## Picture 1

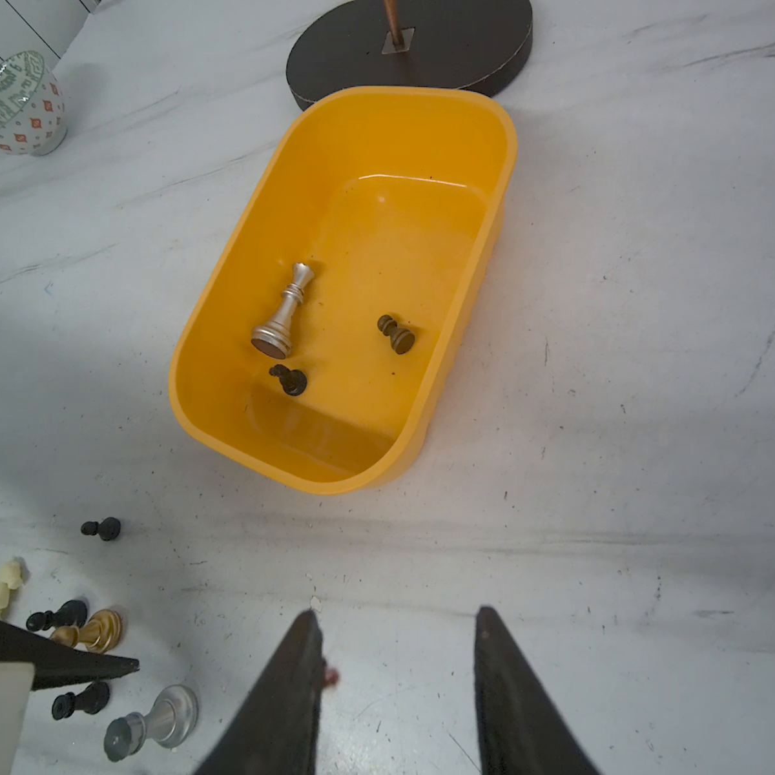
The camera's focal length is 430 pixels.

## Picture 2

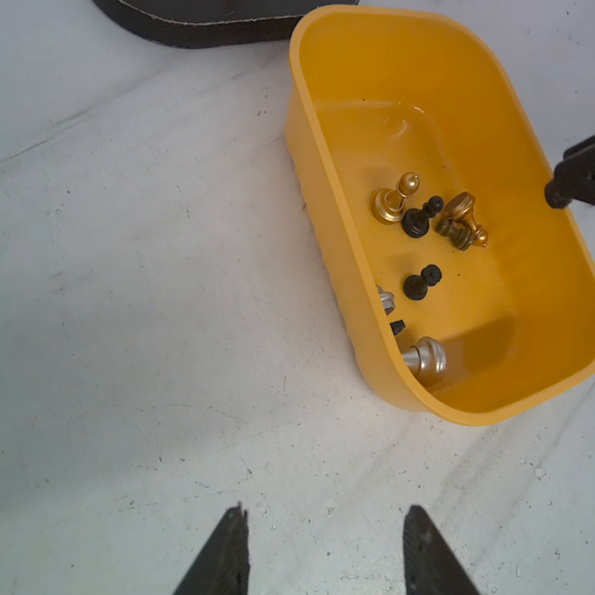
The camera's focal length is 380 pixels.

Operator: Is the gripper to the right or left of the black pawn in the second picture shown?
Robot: left
